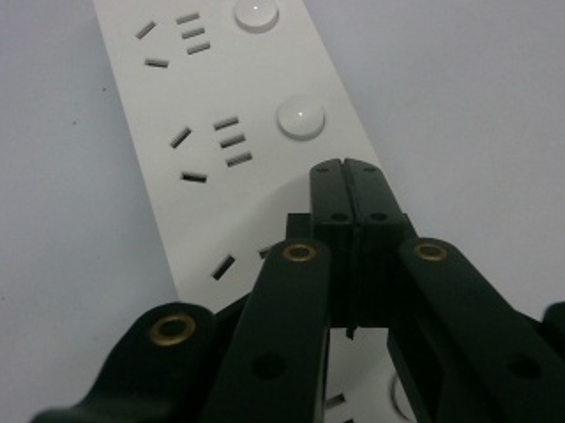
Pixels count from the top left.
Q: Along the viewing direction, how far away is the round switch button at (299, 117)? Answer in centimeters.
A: 11.7 centimeters or so.
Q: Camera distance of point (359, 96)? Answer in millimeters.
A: Approximately 155 millimeters.
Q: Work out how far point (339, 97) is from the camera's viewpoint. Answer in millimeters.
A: The depth is 120 millimeters.
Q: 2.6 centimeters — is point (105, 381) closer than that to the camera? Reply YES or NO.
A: NO
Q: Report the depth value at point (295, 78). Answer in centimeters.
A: That's 12.3 centimeters.
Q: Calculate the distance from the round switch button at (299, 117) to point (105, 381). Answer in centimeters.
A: Close to 8.7 centimeters.
